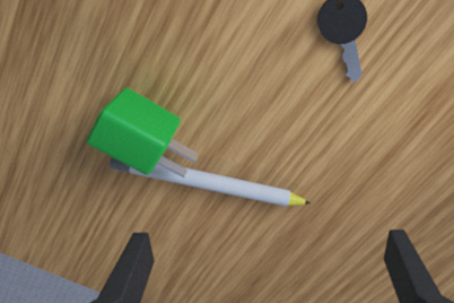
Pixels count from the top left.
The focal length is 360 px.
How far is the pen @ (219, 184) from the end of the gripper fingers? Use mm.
I'd put it at 106 mm.
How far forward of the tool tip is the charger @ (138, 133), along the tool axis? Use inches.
Approx. 2.7 in.
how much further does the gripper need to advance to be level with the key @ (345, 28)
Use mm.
96 mm in the pointing direction.
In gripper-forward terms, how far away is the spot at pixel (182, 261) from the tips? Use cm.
It's 10.2 cm.
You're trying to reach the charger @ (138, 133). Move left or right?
It's left for the charger @ (138, 133).
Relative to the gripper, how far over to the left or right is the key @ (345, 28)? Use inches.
1.6 in right, approximately.
